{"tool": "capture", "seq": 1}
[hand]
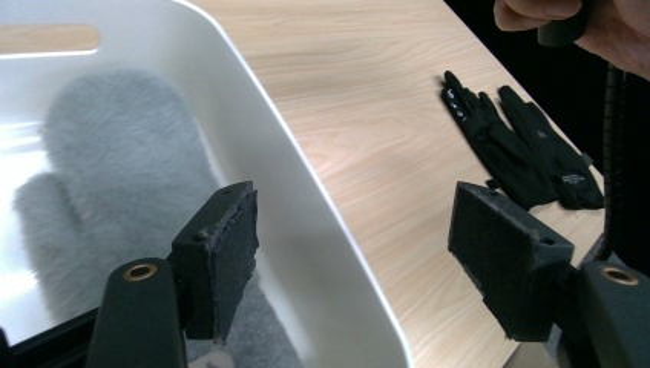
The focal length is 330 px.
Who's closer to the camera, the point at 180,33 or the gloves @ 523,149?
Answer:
The point at 180,33
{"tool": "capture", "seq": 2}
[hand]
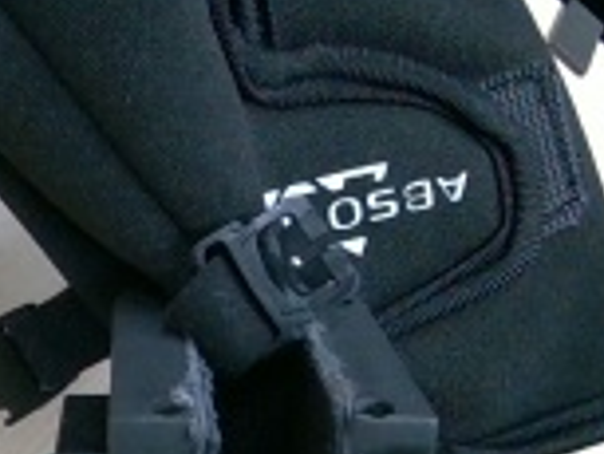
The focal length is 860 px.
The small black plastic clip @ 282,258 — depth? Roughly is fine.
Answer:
~10 cm
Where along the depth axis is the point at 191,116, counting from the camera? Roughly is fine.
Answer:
~10 cm
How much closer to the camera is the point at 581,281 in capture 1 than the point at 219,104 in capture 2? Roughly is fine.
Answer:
4 cm
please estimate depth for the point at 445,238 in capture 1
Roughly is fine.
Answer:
~33 cm
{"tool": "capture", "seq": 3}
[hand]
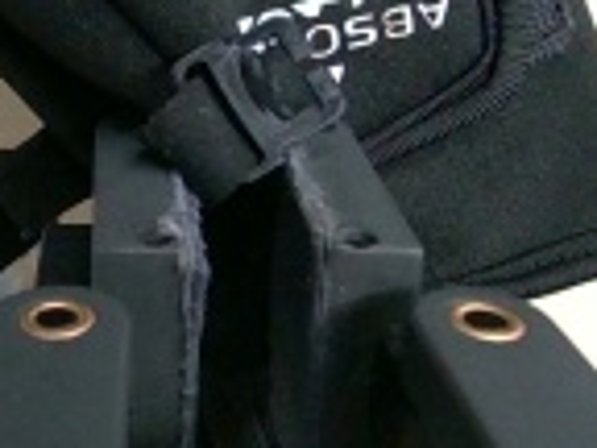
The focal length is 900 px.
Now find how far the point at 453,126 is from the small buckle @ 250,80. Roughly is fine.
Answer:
~4 cm
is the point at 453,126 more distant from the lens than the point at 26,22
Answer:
Yes
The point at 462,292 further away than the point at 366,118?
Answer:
No
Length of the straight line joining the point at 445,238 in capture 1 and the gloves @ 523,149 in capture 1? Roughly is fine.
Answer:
~21 cm
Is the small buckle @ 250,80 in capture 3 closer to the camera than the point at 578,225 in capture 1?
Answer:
Yes
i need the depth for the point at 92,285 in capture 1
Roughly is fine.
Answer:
~20 cm
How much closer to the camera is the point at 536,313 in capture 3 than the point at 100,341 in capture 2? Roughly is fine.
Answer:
3 cm
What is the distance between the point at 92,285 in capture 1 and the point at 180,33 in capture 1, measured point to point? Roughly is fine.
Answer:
~17 cm
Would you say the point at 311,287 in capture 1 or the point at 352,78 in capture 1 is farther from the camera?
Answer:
The point at 352,78 in capture 1
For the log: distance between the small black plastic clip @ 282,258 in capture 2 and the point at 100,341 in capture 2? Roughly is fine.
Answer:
~3 cm
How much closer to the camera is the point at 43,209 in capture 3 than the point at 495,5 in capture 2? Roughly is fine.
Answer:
5 cm
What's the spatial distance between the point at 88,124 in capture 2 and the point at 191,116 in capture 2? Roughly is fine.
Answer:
~1 cm
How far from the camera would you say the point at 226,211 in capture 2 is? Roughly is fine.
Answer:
~10 cm
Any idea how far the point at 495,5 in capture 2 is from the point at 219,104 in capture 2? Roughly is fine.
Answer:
~7 cm
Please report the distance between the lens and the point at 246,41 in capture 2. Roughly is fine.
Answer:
~11 cm
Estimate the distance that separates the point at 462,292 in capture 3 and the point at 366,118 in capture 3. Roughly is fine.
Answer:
~4 cm
